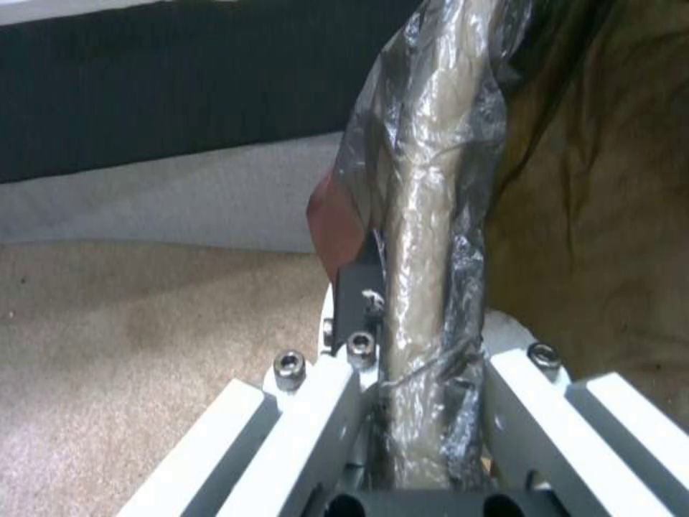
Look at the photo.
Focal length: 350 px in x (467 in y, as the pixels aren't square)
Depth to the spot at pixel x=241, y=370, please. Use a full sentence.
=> The spot at pixel x=241, y=370 is at a depth of 49.0 centimeters.
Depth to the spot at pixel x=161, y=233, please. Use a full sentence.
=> The spot at pixel x=161, y=233 is at a depth of 53.5 centimeters.
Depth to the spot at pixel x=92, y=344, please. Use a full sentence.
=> The spot at pixel x=92, y=344 is at a depth of 50.2 centimeters.
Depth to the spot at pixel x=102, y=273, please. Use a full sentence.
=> The spot at pixel x=102, y=273 is at a depth of 54.3 centimeters.
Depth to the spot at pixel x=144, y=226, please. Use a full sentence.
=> The spot at pixel x=144, y=226 is at a depth of 52.6 centimeters.
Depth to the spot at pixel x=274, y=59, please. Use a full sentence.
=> The spot at pixel x=274, y=59 is at a depth of 33.1 centimeters.
